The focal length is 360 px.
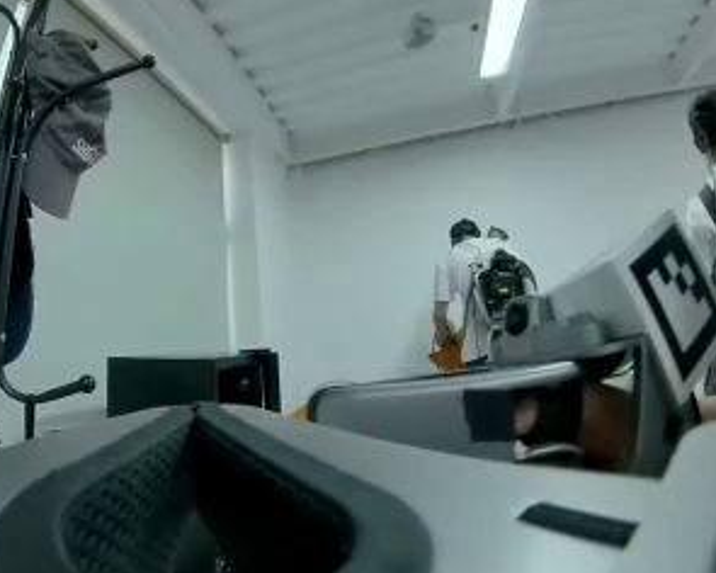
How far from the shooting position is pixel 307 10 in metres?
1.852

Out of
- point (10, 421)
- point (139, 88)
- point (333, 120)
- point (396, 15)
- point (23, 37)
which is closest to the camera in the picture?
point (23, 37)

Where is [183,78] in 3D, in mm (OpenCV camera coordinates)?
(-953, -1254, 1799)

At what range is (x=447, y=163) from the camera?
128.60 inches

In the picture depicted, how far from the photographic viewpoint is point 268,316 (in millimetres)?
2488

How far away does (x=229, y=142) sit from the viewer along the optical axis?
8.280 feet

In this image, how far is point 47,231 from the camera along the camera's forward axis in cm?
91.0

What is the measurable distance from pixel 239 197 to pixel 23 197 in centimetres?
221.6

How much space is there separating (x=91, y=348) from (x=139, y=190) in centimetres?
80.2

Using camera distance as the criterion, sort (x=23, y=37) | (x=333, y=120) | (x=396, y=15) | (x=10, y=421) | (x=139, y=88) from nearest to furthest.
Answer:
(x=23, y=37) → (x=10, y=421) → (x=139, y=88) → (x=396, y=15) → (x=333, y=120)

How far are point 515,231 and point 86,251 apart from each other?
10.050 feet

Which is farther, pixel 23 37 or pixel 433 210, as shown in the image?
pixel 433 210

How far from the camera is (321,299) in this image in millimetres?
3206

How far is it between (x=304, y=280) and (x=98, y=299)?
7.055 ft

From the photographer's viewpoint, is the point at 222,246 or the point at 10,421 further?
the point at 222,246

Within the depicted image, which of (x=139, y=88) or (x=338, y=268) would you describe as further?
(x=338, y=268)

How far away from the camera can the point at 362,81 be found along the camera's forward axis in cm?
265.8

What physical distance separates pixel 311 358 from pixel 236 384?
202.8 centimetres

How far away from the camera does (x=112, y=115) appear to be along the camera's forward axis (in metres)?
1.275

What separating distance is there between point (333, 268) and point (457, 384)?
3.122 meters

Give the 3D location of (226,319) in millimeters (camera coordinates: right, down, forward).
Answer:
(-813, 226, 2266)

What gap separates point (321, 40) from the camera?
6.990 ft

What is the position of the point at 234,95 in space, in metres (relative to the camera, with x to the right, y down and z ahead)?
(-0.790, -1.359, 2.295)
